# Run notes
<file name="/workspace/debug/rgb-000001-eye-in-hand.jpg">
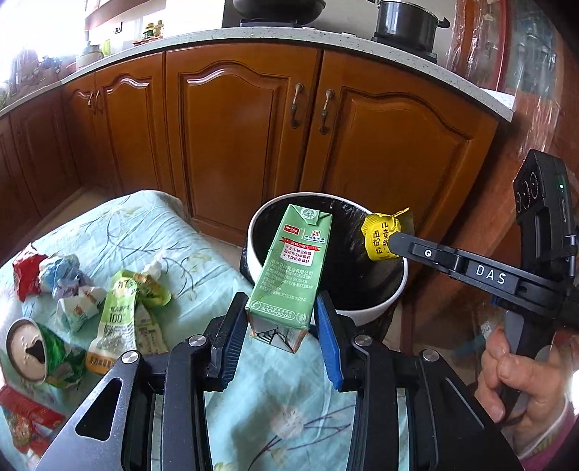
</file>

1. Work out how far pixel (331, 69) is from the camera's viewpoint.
roughly 40.4 cm
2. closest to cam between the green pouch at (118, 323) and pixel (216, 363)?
pixel (216, 363)
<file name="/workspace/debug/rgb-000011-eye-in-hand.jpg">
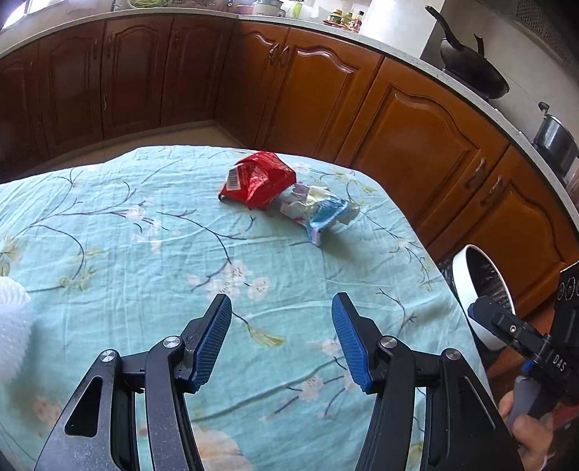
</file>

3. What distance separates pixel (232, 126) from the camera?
roughly 119.6 cm
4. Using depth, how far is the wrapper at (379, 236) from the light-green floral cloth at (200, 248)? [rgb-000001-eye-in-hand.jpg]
roughly 19.9 cm
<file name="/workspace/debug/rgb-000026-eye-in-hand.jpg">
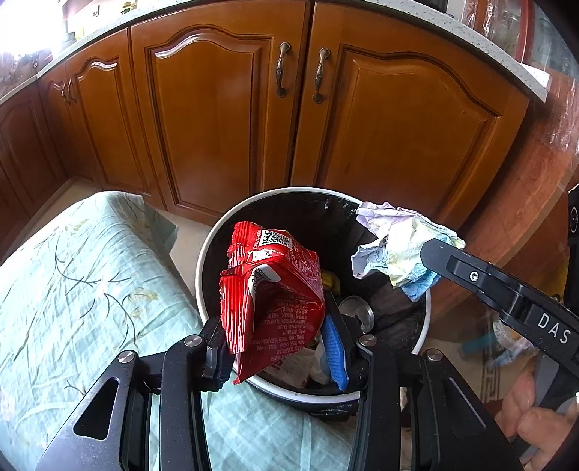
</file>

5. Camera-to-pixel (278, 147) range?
roughly 47.4 cm
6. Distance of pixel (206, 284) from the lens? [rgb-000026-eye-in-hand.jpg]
roughly 15.9 cm
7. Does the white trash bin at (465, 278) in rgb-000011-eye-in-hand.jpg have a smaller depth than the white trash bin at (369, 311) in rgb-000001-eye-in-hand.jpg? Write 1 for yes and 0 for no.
0
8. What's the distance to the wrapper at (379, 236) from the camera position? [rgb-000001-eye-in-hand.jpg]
roughly 20.1 cm
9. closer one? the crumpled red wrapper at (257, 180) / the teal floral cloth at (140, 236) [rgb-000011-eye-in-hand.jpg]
the teal floral cloth
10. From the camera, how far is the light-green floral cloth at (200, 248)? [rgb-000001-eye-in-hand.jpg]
roughly 26.5 cm
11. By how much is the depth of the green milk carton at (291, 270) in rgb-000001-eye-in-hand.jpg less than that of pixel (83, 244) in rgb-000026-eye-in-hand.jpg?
6.4 cm
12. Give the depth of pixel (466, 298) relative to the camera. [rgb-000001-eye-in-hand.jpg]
roughly 46.0 cm
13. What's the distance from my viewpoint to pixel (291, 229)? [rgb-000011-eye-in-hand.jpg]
roughly 25.2 cm
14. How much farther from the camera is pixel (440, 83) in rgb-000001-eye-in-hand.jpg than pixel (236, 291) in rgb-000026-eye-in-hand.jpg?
25.3 cm
